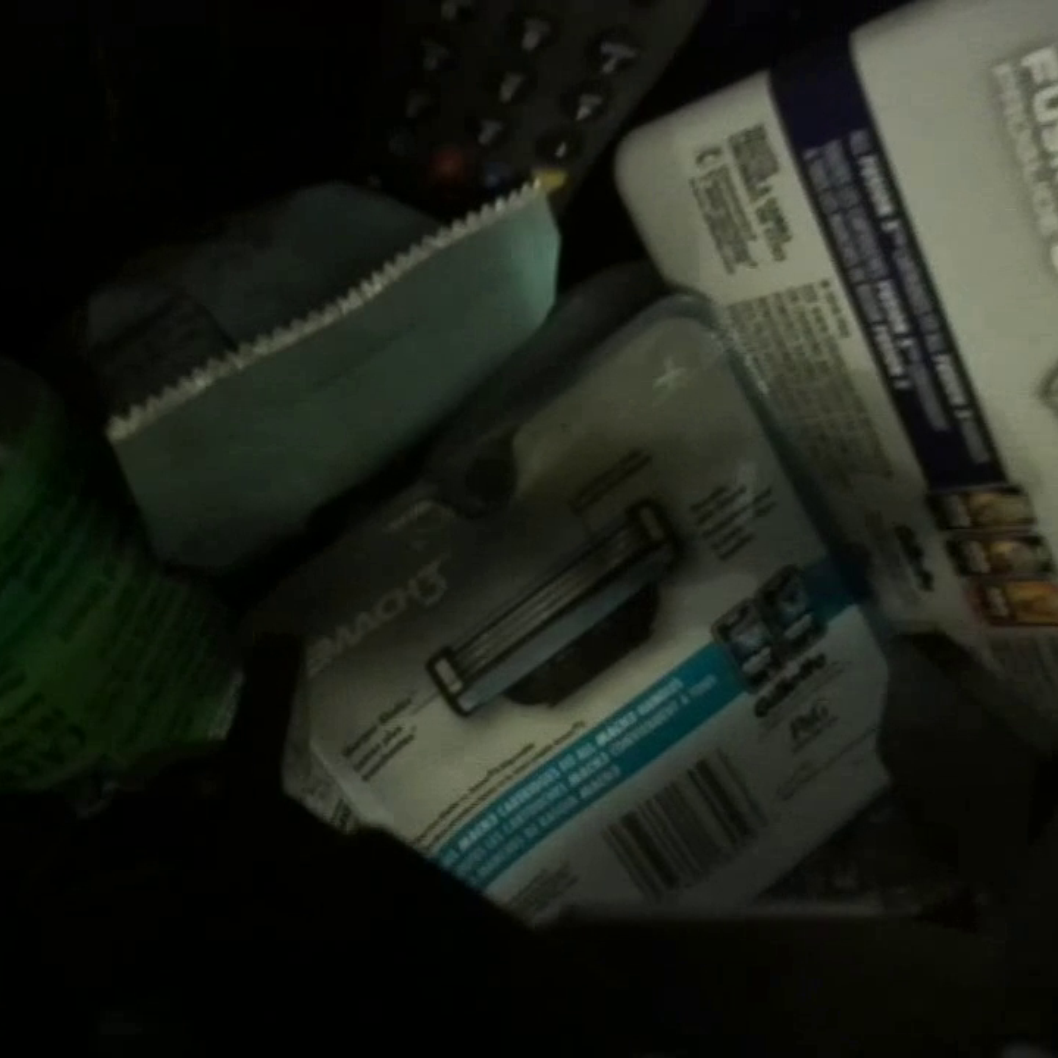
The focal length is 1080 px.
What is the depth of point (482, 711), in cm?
19.2
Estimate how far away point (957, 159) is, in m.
0.149
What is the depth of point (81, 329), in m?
0.176
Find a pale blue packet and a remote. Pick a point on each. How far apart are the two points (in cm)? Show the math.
Pale blue packet: pixel (351, 369), depth ≈ 17.0 cm
Remote: pixel (540, 74), depth ≈ 17.0 cm
Gap in the image plane ≈ 5.5 cm
Depth gap = 17.0 - 17.0 = 0.0 cm
Total distance = √(gap in the image plane² + depth gap²) = √(5.5² + 0.0²) = 5.5 cm
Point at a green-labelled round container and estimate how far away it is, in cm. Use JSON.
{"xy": [12, 660], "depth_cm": 15.2}
